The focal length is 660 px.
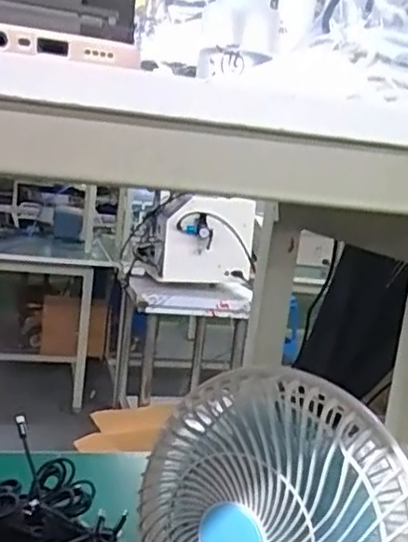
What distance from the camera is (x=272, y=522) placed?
1.331 feet

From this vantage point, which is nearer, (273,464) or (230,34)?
(273,464)

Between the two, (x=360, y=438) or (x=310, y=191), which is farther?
(x=360, y=438)

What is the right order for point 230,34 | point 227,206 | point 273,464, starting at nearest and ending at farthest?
1. point 273,464
2. point 230,34
3. point 227,206

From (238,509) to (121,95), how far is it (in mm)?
265

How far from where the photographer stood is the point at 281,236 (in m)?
0.619

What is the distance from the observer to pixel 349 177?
304 mm

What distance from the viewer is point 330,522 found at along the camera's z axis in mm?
387

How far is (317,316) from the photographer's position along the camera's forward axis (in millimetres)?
810

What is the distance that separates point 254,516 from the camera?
41.0 centimetres

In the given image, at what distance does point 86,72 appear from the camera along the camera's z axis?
0.279m

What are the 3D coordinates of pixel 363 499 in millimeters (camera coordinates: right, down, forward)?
(96, 138, 390)

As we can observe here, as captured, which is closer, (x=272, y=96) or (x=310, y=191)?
(x=310, y=191)

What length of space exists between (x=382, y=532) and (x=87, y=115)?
288 millimetres

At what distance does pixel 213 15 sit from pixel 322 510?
337mm

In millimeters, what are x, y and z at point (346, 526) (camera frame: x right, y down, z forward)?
(85, 152, 385)

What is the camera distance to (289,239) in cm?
62.0

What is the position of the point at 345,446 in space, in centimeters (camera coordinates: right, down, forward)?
(8.7, 10.9, 40.2)

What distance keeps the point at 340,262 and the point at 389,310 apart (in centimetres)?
7.9

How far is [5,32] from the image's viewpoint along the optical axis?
262 mm

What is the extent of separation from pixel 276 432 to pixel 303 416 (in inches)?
0.79

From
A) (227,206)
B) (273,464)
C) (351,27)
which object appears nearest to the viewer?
(351,27)

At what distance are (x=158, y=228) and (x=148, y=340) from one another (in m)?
0.568
